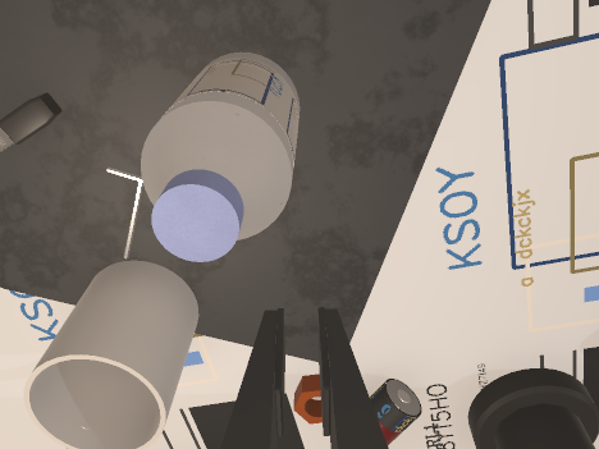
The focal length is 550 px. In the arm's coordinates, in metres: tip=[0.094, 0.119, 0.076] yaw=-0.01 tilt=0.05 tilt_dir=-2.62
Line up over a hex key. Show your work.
Hex key: at (135, 206)
Where the gripper would land: (310, 147)
Error right in the image ≈ -0.109 m
Error up in the image ≈ -0.037 m
Image right, in the arm's axes = (cos(yaw), sin(yaw)) = (cos(-0.01), sin(-0.01)) = (1.000, -0.010)
Image up, in the arm's axes = (-sin(yaw), cos(yaw)) = (0.010, 1.000)
Move = error right × image right + error up × image up = -0.109 × (1.000, -0.010) + (-0.037) × (0.010, 1.000) = (-0.109, -0.036) m
Target = tip + move = (0.094, 0.119) + (-0.109, -0.036) = (-0.015, 0.083) m
Length of the move = √((-0.109)² + (-0.036)²) = 0.115 m
Already lined up (within 0.02 m)? 0.115 ≥ 0.02, so no
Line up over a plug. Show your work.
Plug: at (23, 122)
Where the gripper would land: (310, 147)
Error right in the image ≈ -0.158 m
Error up in the image ≈ 0.020 m
Image right, in the arm's axes = (cos(yaw), sin(yaw)) = (cos(-0.01), sin(-0.01)) = (1.000, -0.010)
Image up, in the arm's axes = (-sin(yaw), cos(yaw)) = (0.010, 1.000)
Move = error right × image right + error up × image up = -0.158 × (1.000, -0.010) + 0.020 × (0.010, 1.000) = (-0.158, 0.022) m
Target = tip + move = (0.094, 0.119) + (-0.158, 0.022) = (-0.064, 0.141) m
Length of the move = √((-0.158)² + 0.022²) = 0.160 m
Already lined up (within 0.02 m)? 0.160 ≥ 0.02, so no
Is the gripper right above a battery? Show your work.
Battery: at (394, 408)
Where the gripper would land: (310, 147)
Error right in the image ≈ 0.057 m
Error up in the image ≈ -0.177 m
Image right, in the arm's axes = (cos(yaw), sin(yaw)) = (cos(-0.01), sin(-0.01)) = (1.000, -0.010)
Image up, in the arm's axes = (-sin(yaw), cos(yaw)) = (0.010, 1.000)
Move = error right × image right + error up × image up = 0.057 × (1.000, -0.010) + (-0.177) × (0.010, 1.000) = (0.055, -0.178) m
Target = tip + move = (0.094, 0.119) + (0.055, -0.178) = (0.149, -0.059) m
Length of the move = √(0.055² + (-0.178)²) = 0.186 m
Lined up (within 0.02 m)? 0.186 ≥ 0.02, so no
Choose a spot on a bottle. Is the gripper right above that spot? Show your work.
Bottle: at (222, 156)
Where the gripper would land: (310, 147)
Error right in the image ≈ -0.029 m
Error up in the image ≈ 0.039 m
Image right, in the arm's axes = (cos(yaw), sin(yaw)) = (cos(-0.01), sin(-0.01)) = (1.000, -0.010)
Image up, in the arm's axes = (-sin(yaw), cos(yaw)) = (0.010, 1.000)
Move = error right × image right + error up × image up = -0.029 × (1.000, -0.010) + 0.039 × (0.010, 1.000) = (-0.029, 0.039) m
Target = tip + move = (0.094, 0.119) + (-0.029, 0.039) = (0.065, 0.158) m
Length of the move = √((-0.029)² + 0.039²) = 0.049 m
Lined up (within 0.02 m)? 0.049 ≥ 0.02, so no
